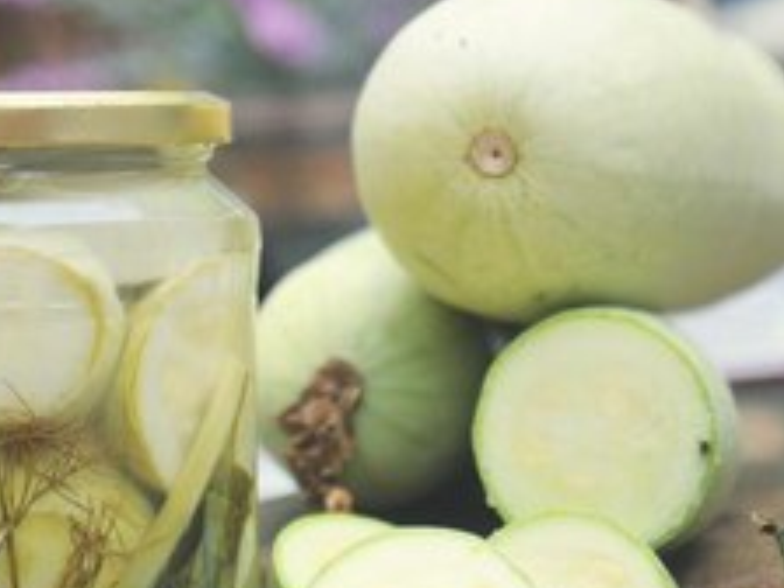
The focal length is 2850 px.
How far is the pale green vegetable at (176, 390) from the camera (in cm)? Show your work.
Edges: (171, 275), (167, 494)
Actual span ≈ 5.5 cm
Apparent span = √((171 - 167)² + (494 - 275)²) = 219 px
Depth = focal length · actual span / apparent span = 2850 · 5.5 / 219 = 71.6 cm
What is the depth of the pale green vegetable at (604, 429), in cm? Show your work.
Edges: (472, 429), (736, 429)
Actual span ≈ 7.6 cm
Apparent span = 736 - 472 = 264 px
Depth = focal length · actual span / apparent span = 2850 · 7.6 / 264 = 82.0 cm
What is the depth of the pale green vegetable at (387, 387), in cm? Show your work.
Edges: (369, 228), (369, 510)
Actual span ≈ 8.5 cm
Apparent span = 510 - 228 = 282 px
Depth = focal length · actual span / apparent span = 2850 · 8.5 / 282 = 85.9 cm
